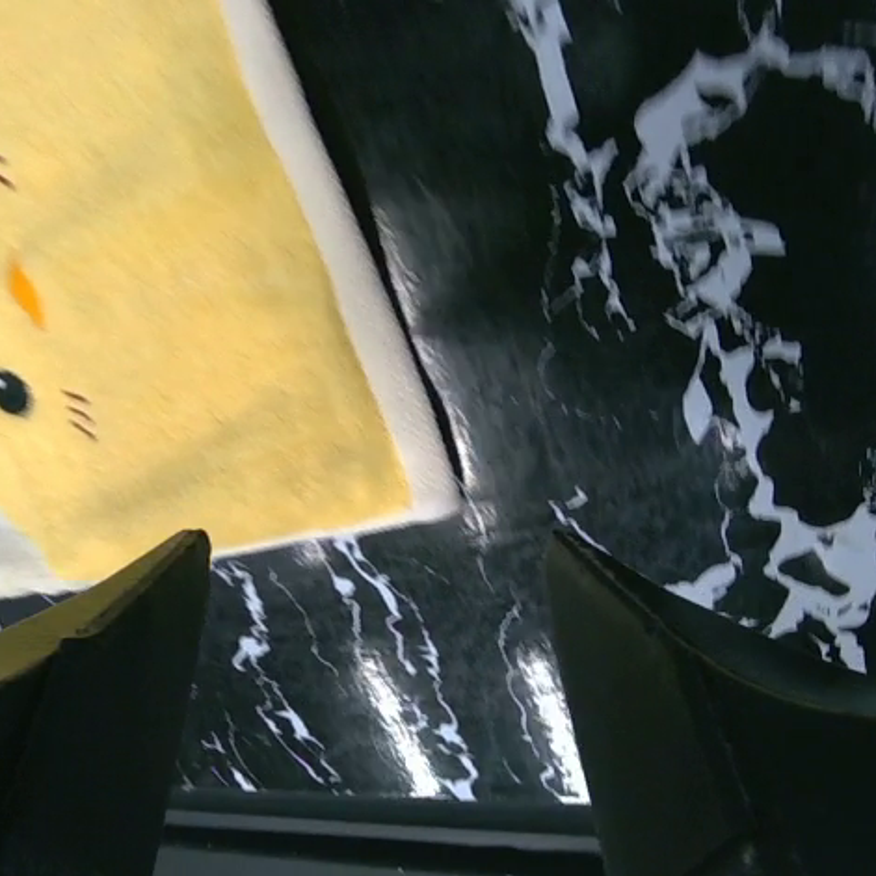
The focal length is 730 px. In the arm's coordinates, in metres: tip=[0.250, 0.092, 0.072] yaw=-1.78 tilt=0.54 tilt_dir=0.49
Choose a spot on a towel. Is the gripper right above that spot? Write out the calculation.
Towel: at (88, 317)
Where the gripper would land: (460, 426)
Gap right in the image ≈ -0.120 m
Gap up in the image ≈ 0.021 m
Image right, in the arm's axes = (cos(yaw), sin(yaw)) = (cos(-1.78), sin(-1.78)) = (-0.208, -0.978)
Image up, in the arm's axes = (-sin(yaw), cos(yaw)) = (0.978, -0.208)
Move = gap right × image right + gap up × image up = -0.120 × (-0.208, -0.978) + 0.021 × (0.978, -0.208) = (0.045, 0.113) m
Goal = tip + move = (0.250, 0.092) + (0.045, 0.113) = (0.295, 0.205) m
Length of the move = √(0.045² + 0.113²) = 0.122 m
Lined up (within 0.02 m)? 0.122 ≥ 0.02, so no
